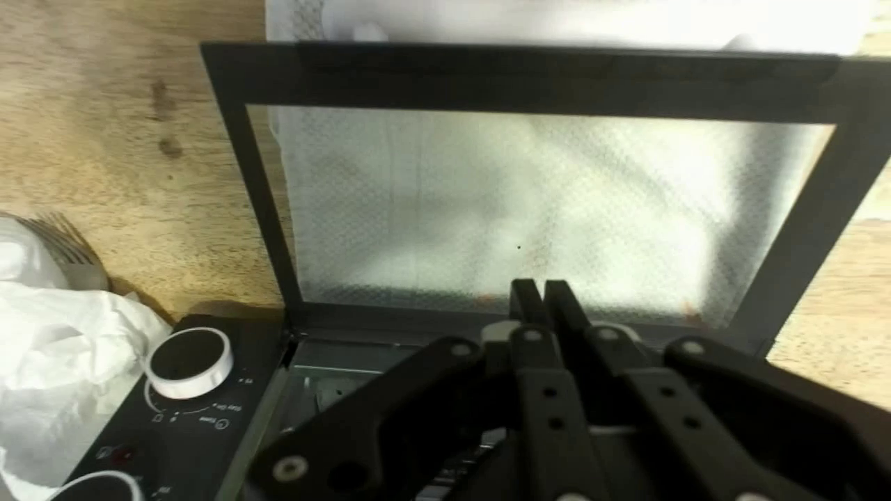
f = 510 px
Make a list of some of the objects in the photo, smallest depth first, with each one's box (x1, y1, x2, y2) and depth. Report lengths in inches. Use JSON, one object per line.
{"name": "crumpled white tissue", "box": [0, 218, 171, 501], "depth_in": 12.4}
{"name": "silver fork", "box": [17, 212, 109, 290], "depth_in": 13.4}

